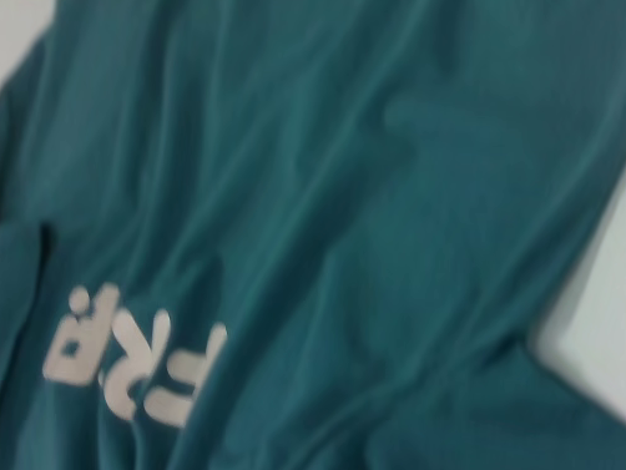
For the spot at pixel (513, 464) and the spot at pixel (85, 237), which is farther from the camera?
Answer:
The spot at pixel (85, 237).
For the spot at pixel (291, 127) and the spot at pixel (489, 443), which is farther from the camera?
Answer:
The spot at pixel (291, 127).
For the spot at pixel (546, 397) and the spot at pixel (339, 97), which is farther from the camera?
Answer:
The spot at pixel (339, 97).
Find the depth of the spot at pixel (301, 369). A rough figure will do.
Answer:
31 centimetres.
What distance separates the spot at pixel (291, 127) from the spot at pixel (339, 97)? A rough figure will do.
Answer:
3 centimetres.
